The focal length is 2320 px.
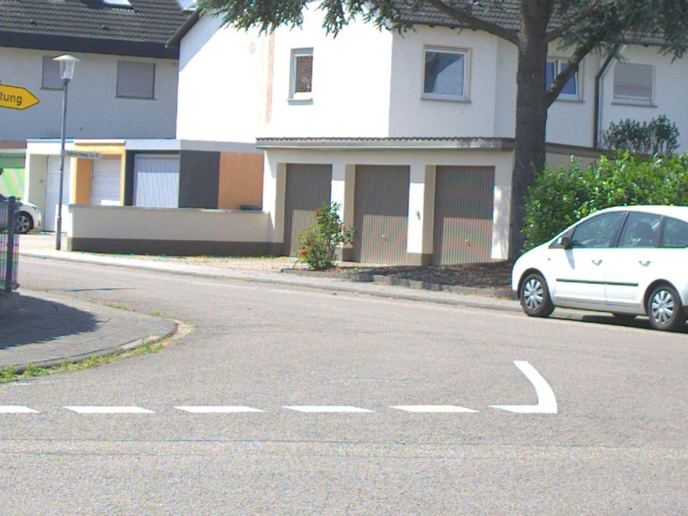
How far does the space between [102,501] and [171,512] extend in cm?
44

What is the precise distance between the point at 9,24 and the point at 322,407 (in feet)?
202

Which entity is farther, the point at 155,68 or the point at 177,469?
the point at 155,68

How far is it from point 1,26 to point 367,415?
6231 cm

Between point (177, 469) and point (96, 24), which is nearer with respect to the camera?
point (177, 469)

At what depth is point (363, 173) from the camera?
5089cm

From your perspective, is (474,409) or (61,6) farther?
(61,6)

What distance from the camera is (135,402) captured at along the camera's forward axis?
15581 mm

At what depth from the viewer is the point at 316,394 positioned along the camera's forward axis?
1682 cm

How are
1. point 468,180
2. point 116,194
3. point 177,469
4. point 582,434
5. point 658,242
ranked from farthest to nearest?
1. point 116,194
2. point 468,180
3. point 658,242
4. point 582,434
5. point 177,469

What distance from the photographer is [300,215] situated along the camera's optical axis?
53.4 m

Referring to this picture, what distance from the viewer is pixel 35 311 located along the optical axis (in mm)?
25233

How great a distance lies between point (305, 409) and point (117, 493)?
503 centimetres

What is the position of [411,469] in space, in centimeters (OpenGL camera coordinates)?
(34, -108, -1199)

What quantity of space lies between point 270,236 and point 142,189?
777 centimetres

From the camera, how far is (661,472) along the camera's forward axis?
40.8 feet

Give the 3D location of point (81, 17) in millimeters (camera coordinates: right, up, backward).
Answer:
(-8812, 8046, -77607)

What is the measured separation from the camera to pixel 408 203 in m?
50.0

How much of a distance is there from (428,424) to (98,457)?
122 inches

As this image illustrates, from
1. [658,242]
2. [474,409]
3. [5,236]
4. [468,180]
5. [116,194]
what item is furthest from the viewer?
[116,194]

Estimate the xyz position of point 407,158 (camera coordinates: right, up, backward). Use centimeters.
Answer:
(135, 211, -4956)

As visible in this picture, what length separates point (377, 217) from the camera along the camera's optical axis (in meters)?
51.1

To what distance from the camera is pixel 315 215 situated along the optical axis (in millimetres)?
53092
